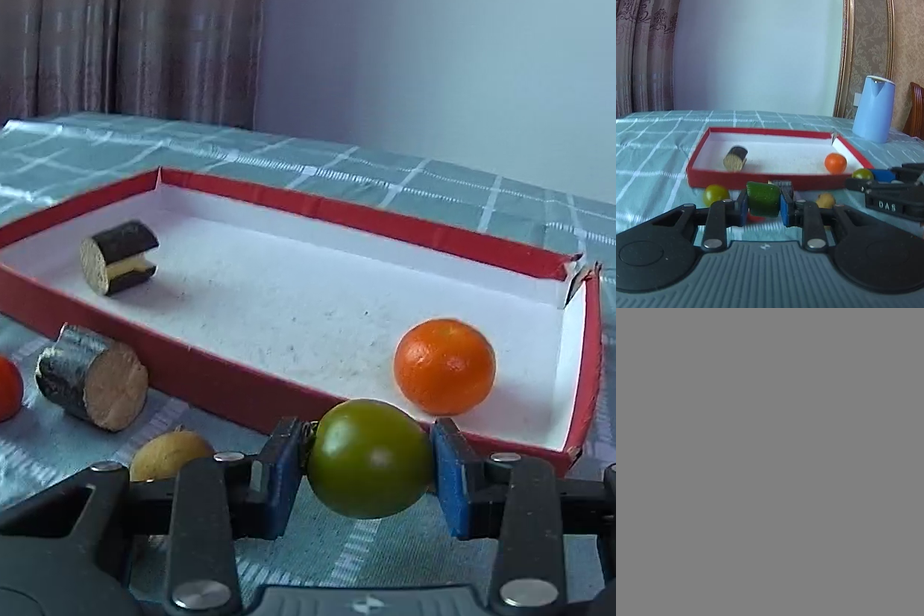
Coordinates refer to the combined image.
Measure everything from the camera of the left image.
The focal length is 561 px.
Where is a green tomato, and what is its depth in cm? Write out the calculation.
Location: (370, 457)
Opposite edges: (347, 401), (391, 515)
Size in the image = sqrt((391 - 347)**2 + (515 - 401)**2) = 122 px
Real size ~ 2.9 cm
Depth = focal length * real size / size in the image = 561 * 2.9 / 122 = 13.3 cm
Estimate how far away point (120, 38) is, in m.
1.01
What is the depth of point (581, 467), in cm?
21.3
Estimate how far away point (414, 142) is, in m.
1.22
